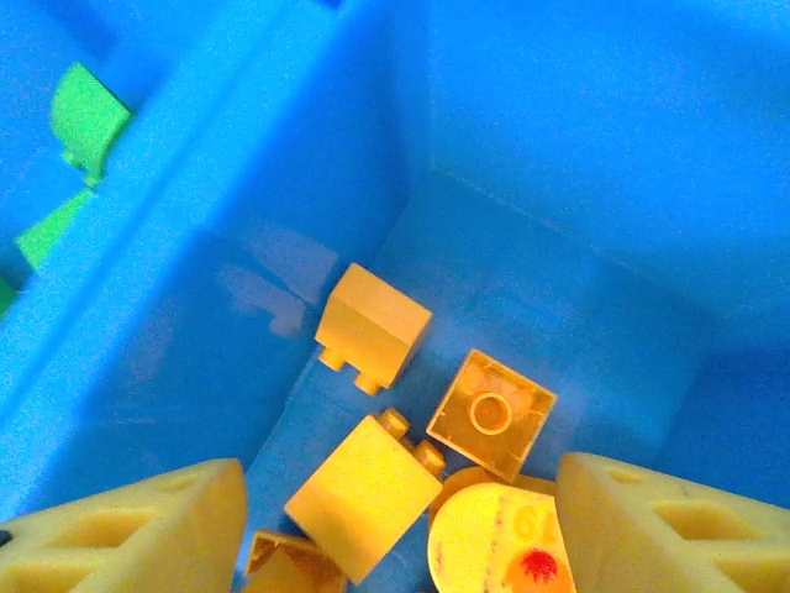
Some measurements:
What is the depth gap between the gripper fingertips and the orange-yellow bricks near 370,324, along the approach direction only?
Along the tool axis, the orange-yellow bricks near 370,324 sits beyond the tool tip by 71 mm.
